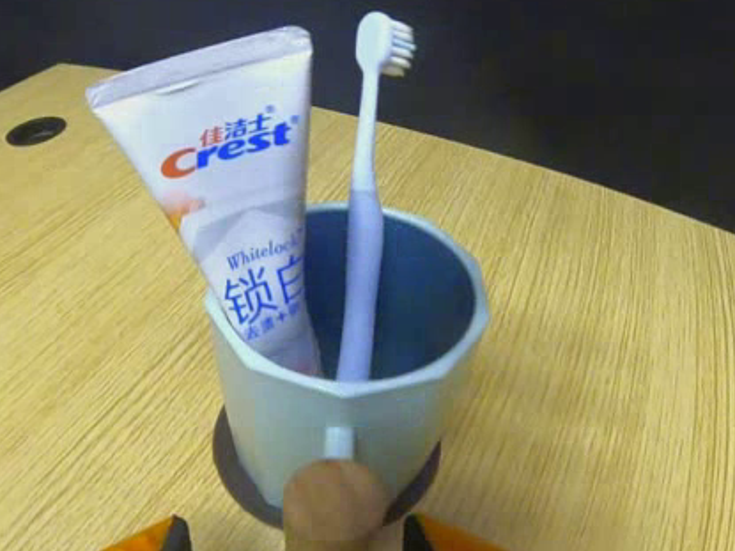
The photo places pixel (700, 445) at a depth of 182 mm.
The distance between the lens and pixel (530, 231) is 277 mm.
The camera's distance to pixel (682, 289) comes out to 251 mm.
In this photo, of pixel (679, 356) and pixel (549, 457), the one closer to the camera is pixel (549, 457).
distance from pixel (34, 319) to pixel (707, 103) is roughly 353 mm
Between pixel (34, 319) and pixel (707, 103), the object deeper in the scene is pixel (707, 103).
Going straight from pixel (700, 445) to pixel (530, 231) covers 144 mm.
